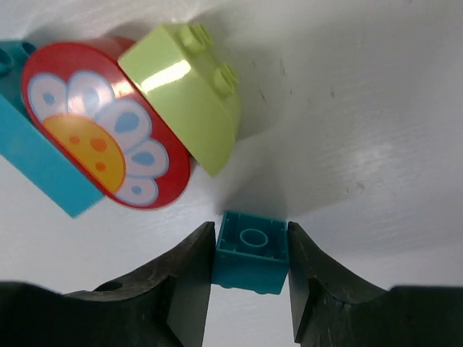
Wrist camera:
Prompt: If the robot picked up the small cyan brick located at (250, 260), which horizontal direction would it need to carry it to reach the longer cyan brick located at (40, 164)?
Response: left

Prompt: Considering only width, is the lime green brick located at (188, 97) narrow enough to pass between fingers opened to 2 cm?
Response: no

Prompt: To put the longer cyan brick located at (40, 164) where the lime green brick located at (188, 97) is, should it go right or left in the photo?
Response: right

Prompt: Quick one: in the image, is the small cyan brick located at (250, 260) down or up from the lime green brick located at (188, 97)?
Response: down

